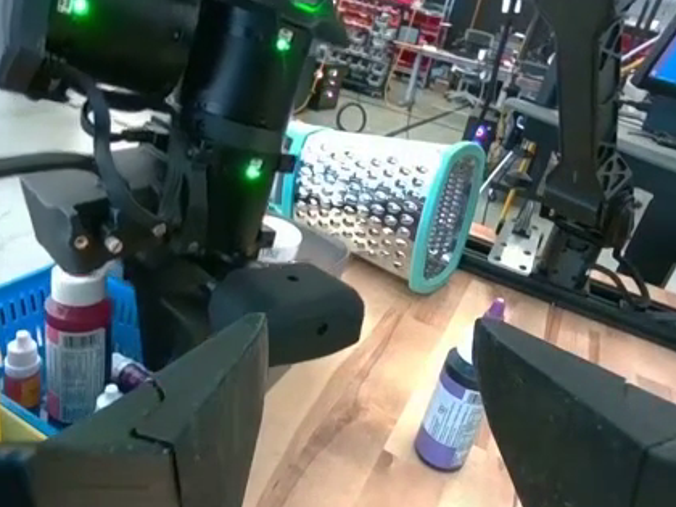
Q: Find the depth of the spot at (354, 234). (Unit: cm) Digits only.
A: 55.2
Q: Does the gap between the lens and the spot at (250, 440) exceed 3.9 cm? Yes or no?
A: Yes.
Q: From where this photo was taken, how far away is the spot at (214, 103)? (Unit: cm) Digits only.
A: 22.2
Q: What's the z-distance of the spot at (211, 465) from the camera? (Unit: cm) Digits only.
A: 7.2
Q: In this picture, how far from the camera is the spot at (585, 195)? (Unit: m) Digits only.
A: 0.534
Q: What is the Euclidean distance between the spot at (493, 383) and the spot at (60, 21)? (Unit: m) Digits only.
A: 0.175
